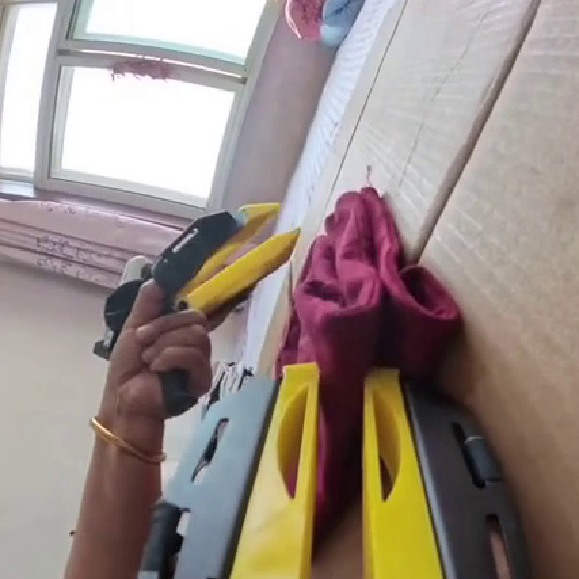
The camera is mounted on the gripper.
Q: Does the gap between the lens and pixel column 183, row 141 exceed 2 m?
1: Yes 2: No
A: 1
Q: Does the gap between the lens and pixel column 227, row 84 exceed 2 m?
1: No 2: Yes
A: 2
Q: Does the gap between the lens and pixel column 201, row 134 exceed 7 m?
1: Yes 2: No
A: 2
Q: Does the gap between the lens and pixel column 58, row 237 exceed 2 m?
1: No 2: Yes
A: 2
